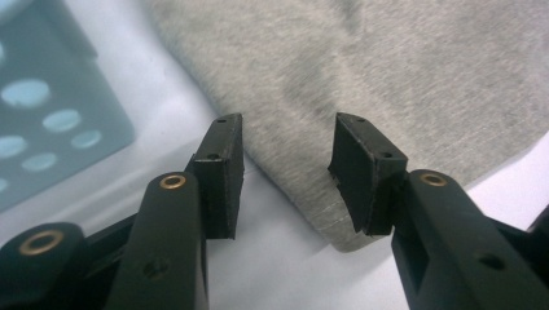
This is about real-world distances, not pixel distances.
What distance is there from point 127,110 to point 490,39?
21.1cm

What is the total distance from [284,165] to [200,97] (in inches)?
1.98

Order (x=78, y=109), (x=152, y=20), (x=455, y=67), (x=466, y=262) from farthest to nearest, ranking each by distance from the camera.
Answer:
(x=455, y=67), (x=152, y=20), (x=78, y=109), (x=466, y=262)

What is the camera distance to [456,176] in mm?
137

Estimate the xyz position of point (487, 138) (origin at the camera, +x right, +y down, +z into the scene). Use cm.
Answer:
(11.5, -0.8, 14.9)

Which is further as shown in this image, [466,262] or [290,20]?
[290,20]

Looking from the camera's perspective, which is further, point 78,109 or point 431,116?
point 431,116

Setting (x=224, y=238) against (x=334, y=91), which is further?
(x=334, y=91)

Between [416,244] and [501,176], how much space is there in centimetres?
11.5

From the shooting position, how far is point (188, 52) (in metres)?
0.135

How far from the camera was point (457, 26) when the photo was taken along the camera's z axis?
0.172 m

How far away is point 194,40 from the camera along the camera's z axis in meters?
0.138

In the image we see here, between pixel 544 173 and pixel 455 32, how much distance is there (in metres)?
0.095

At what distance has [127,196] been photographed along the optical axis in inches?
4.35

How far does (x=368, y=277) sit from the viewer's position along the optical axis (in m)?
0.116

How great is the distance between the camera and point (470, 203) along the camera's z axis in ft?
0.217

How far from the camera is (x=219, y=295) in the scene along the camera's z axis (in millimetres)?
104

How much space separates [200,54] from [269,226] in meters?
0.088

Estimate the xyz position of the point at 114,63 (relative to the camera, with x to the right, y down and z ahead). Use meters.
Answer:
(-0.073, -0.042, 0.128)

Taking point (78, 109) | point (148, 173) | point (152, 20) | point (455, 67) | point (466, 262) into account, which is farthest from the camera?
point (455, 67)

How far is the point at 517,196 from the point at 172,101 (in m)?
0.179

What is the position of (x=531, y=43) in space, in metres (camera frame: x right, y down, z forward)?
(0.163, -0.070, 0.176)

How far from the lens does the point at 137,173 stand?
114mm
